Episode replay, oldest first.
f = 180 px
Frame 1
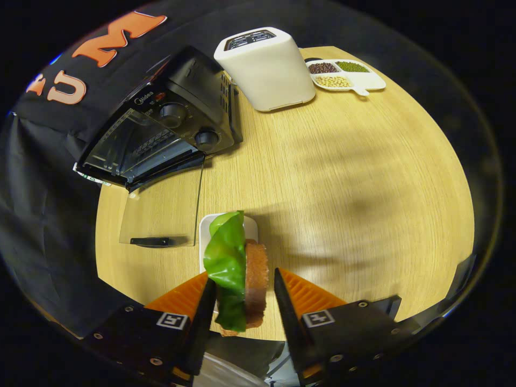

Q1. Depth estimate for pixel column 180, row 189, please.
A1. 324 millimetres

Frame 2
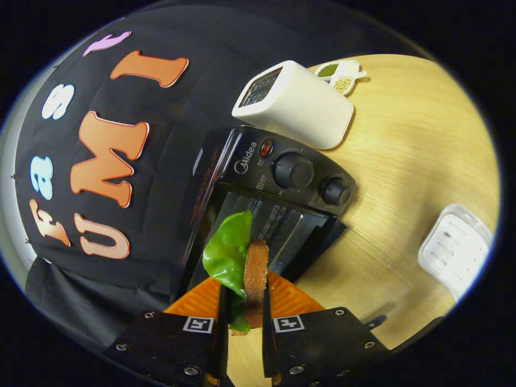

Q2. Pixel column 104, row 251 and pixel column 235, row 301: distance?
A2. 843 millimetres

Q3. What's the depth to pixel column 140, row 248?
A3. 602 millimetres

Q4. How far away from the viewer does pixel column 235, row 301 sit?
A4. 101 millimetres

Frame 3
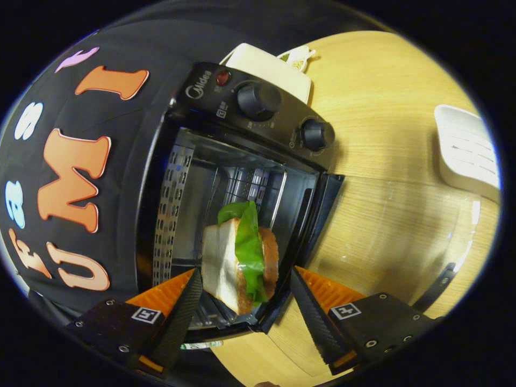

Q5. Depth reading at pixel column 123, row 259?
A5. 433 millimetres

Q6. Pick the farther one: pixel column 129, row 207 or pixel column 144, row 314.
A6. pixel column 129, row 207

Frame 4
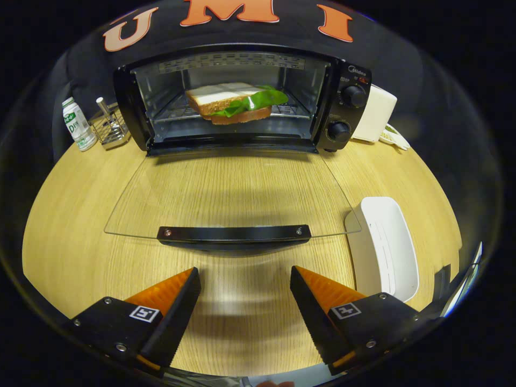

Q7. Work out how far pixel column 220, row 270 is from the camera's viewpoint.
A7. 147 millimetres

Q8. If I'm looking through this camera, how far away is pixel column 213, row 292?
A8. 131 millimetres

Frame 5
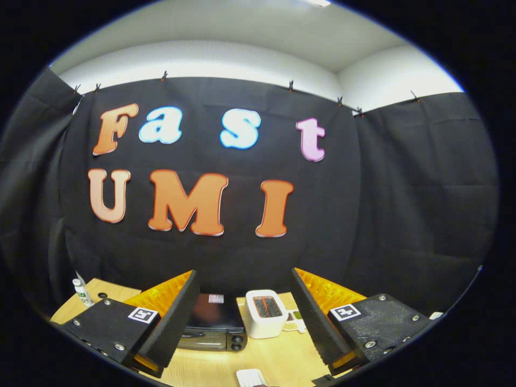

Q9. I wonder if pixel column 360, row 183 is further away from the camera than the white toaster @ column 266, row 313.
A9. yes

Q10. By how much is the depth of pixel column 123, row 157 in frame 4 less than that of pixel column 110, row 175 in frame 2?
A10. 204 millimetres

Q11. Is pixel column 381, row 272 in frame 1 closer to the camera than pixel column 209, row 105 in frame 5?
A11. yes

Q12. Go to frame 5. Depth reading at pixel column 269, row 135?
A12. 792 millimetres

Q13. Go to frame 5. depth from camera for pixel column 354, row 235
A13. 894 millimetres

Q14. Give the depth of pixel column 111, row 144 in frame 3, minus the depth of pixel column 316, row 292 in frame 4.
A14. 274 millimetres

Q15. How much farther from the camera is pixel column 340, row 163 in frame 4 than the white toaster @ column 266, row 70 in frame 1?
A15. 82 millimetres

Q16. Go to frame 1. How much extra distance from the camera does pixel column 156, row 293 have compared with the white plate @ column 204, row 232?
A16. 49 millimetres

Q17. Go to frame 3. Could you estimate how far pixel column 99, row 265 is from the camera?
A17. 380 millimetres

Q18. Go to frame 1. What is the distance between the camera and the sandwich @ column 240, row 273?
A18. 111 millimetres

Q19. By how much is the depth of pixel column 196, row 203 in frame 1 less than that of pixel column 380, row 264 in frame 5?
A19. 417 millimetres

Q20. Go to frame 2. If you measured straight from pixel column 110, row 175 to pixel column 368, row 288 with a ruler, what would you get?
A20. 736 millimetres

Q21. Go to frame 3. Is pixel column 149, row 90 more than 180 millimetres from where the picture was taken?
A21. yes

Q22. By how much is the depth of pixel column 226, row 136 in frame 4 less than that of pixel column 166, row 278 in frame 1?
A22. 53 millimetres

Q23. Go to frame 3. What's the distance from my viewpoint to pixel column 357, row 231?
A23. 166 millimetres

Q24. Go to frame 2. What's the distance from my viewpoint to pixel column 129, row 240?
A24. 567 millimetres

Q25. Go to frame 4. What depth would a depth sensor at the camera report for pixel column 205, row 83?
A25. 290 millimetres

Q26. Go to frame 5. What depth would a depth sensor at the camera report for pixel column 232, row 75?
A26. 771 millimetres

